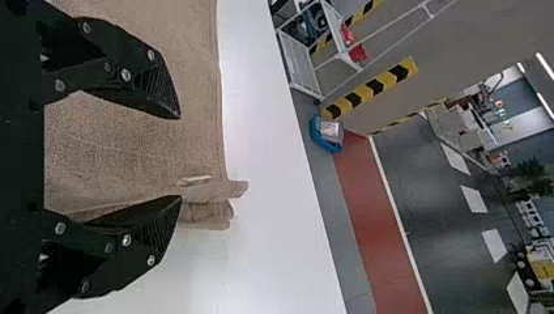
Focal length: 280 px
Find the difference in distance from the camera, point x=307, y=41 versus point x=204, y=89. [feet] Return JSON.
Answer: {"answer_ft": 7.7}
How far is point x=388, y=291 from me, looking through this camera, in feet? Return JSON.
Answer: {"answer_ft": 6.8}
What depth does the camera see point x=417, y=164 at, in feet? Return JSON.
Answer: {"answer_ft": 13.2}
